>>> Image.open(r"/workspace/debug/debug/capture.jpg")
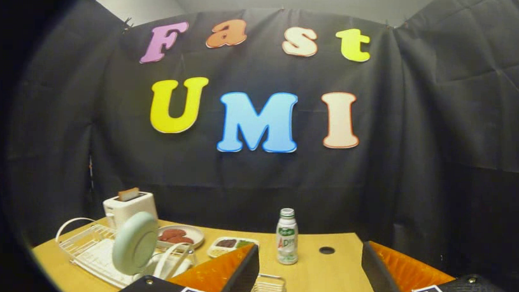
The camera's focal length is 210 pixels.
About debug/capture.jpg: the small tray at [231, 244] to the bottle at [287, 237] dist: 22.7 cm
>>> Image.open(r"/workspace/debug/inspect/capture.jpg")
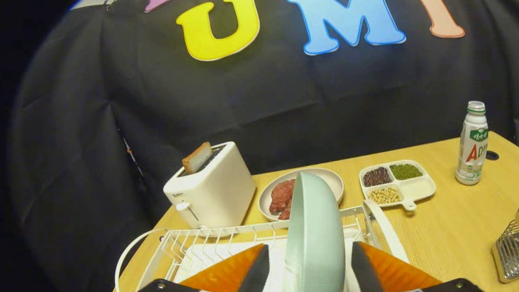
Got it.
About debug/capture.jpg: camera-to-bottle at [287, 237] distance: 49.3 cm
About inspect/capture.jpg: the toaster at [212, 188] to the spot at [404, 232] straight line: 35.0 cm
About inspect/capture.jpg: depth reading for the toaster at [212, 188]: 38.3 cm
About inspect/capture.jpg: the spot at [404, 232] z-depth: 24.4 cm
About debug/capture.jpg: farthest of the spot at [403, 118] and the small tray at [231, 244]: The spot at [403, 118]
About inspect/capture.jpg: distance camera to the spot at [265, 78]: 66.4 cm
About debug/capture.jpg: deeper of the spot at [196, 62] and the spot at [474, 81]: The spot at [196, 62]
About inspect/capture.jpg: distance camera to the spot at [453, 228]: 19.5 cm
